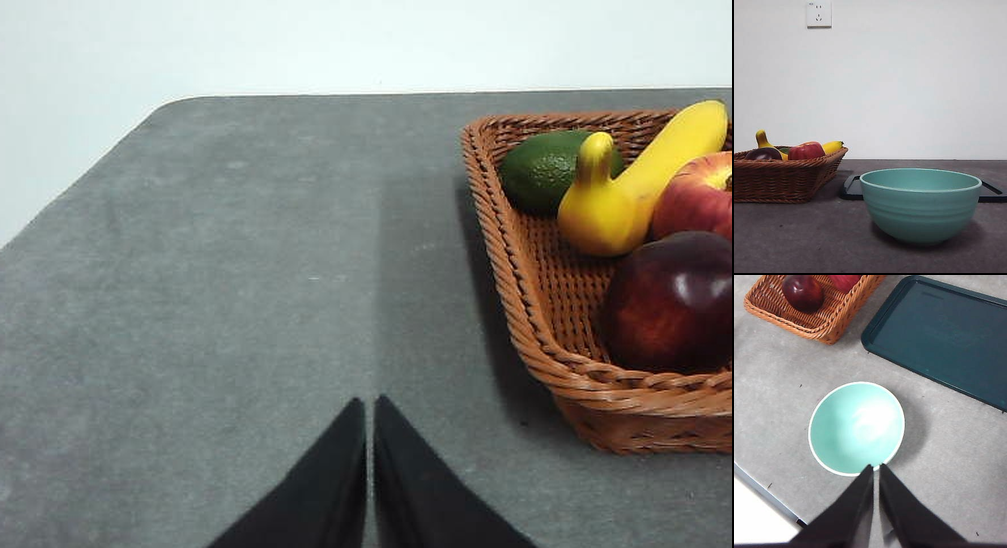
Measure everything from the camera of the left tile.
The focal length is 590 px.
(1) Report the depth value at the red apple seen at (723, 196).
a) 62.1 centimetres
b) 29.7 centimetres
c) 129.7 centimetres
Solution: b) 29.7 centimetres
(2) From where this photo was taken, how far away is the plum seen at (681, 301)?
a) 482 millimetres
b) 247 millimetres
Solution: b) 247 millimetres
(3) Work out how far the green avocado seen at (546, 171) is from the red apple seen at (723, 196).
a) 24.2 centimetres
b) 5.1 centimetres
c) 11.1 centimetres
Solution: c) 11.1 centimetres
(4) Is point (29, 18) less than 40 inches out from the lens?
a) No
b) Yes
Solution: b) Yes
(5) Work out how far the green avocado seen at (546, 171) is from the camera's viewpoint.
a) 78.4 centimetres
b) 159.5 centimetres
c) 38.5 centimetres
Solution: c) 38.5 centimetres
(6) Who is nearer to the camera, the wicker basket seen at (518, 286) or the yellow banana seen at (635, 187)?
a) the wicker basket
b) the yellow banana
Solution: a) the wicker basket
